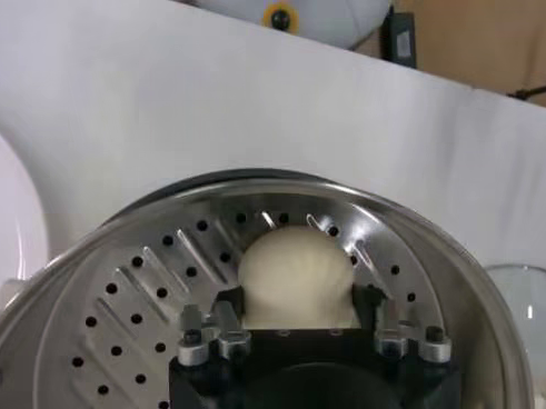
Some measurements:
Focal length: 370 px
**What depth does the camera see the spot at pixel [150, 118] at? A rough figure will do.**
Close to 14 inches.

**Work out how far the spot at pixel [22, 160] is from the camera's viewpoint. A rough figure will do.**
14 inches.

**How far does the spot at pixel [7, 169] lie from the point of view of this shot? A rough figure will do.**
Roughly 13 inches.

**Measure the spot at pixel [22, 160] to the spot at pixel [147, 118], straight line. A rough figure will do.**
Close to 5 inches.

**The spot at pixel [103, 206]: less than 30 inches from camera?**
Yes.

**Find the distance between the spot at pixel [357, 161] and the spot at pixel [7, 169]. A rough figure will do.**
About 13 inches.

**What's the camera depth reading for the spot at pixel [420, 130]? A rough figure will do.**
I'd say 16 inches.

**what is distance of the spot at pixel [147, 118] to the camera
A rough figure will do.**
The spot at pixel [147, 118] sits about 14 inches away.

